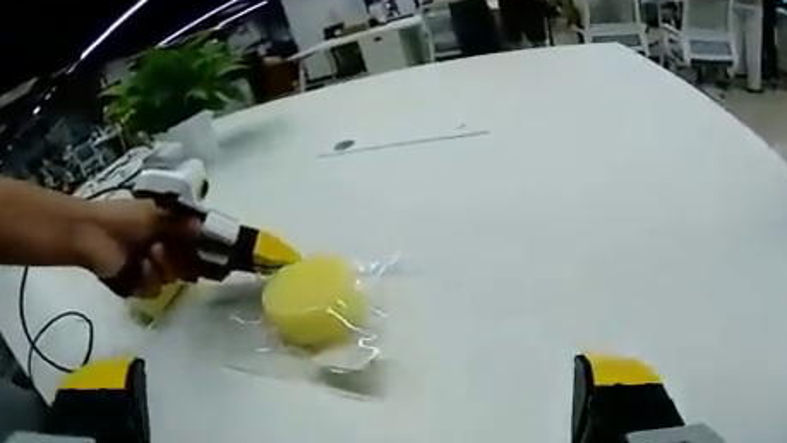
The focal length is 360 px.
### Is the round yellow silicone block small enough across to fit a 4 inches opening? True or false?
True.

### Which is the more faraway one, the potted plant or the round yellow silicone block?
The potted plant.

